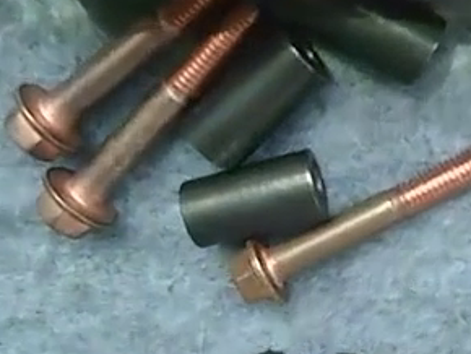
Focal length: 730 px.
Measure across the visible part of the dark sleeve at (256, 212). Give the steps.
Physical size ~ 2.2 cm
Edge pixels: (243, 164), (264, 243)
Size in pixels = sqrt((264 - 243)**2 + (243 - 164)**2) = 82 px
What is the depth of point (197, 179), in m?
0.183
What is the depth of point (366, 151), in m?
0.188
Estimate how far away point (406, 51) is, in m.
0.163
